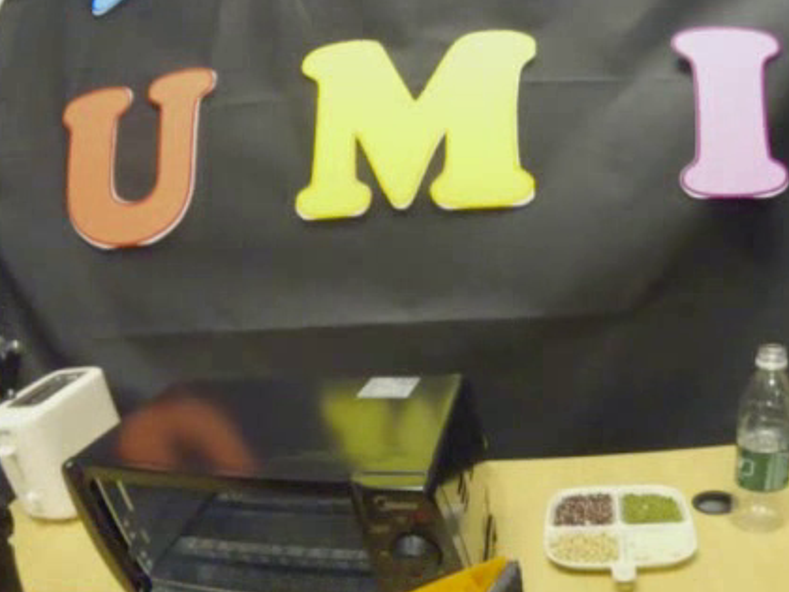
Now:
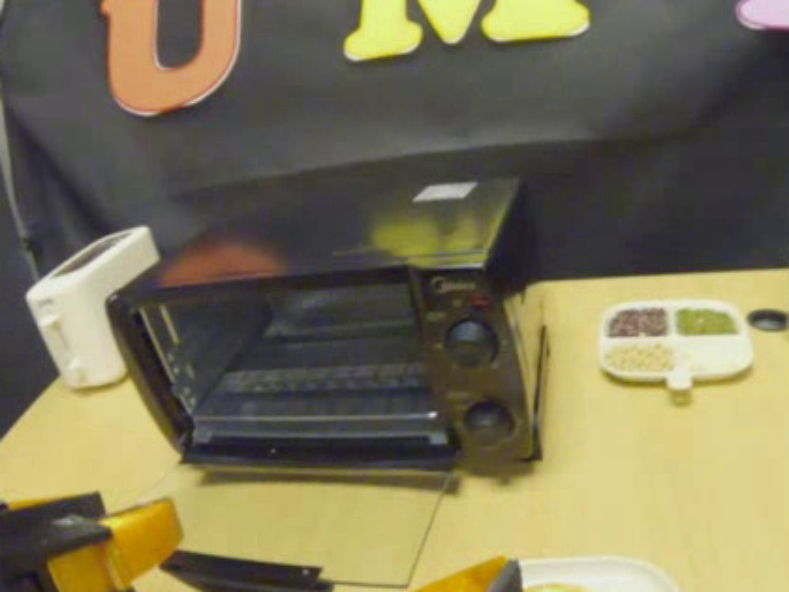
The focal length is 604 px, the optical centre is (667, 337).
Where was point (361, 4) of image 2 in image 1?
[313, 157]
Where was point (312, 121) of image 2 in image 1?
[264, 277]
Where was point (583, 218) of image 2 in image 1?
[528, 400]
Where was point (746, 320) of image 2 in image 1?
[691, 504]
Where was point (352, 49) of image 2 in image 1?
[303, 207]
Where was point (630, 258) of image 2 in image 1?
[575, 437]
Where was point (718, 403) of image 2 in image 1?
[662, 589]
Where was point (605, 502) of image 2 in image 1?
out of view
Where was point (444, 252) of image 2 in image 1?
[387, 468]
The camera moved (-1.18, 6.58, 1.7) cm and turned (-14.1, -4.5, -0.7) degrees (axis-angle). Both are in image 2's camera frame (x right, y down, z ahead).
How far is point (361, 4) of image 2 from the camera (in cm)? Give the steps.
In image 1: (313, 157)
Lens distortion: too large to triangulate
Depth ~ 64.6 cm
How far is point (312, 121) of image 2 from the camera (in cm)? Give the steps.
In image 1: (264, 277)
Lens distortion: too large to triangulate
Depth ~ 70.1 cm
